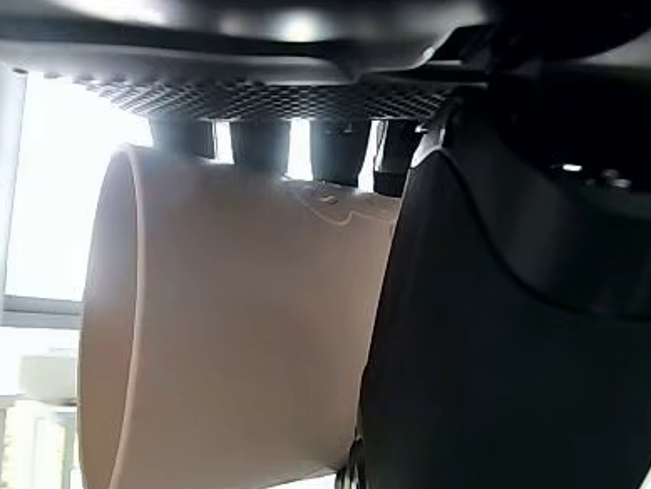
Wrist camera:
Figure out whether the point at (422, 208) or the point at (317, 362) is nearer the camera. The closer one is the point at (422, 208).
Does the point at (583, 365) fall at a range of less than 28 mm from the camera? No.
camera to the point at (128, 64) longer than camera to the point at (179, 263)? No.
Depth of the point at (241, 24) from the viewer, in millimetres? A rough figure will do. The point at (241, 24) sits about 52 mm away.
How far do you reckon the point at (583, 365) is from the point at (422, 208), in millimetres? A rough figure will do. Looks like 27 mm.
depth of the point at (467, 270)
(Unit: millimetres) A rough figure will do. The depth is 66 mm.
